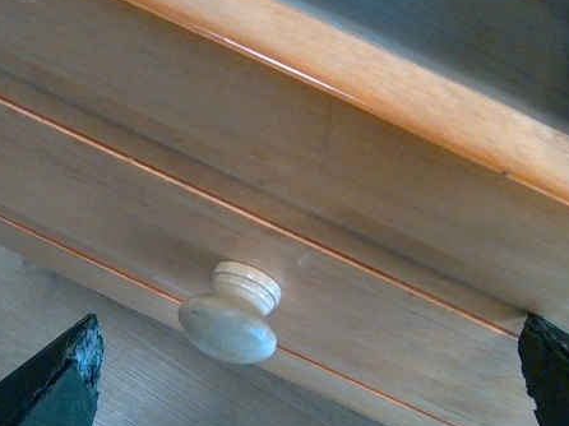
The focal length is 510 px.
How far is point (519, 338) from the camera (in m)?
0.095
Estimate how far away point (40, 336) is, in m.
0.416
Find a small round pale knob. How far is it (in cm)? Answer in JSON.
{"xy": [225, 324], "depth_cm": 10.7}
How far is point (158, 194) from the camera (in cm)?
10.3
